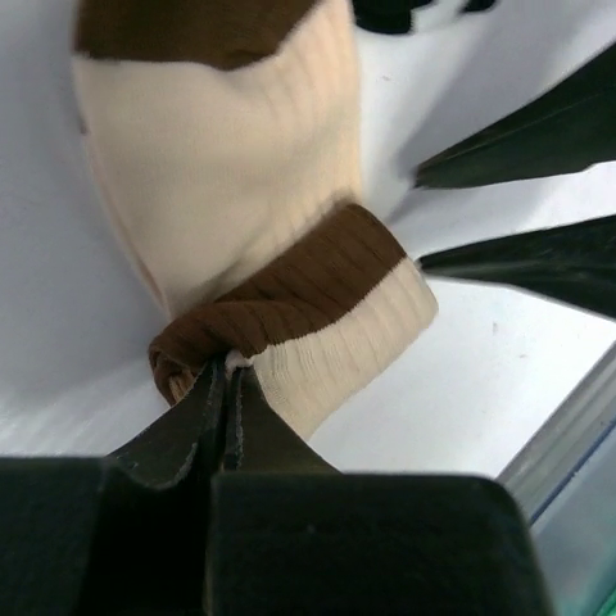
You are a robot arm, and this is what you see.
- After a 1 centimeter push forward along its pointing axis, is the end effector still shy of the cream sock near <227, 167>?
A. No B. Yes
- B. Yes
- What left-right shift would put the TCP in line with the cream sock near <227, 167>, in cm?
- 0.1 centimeters to the left
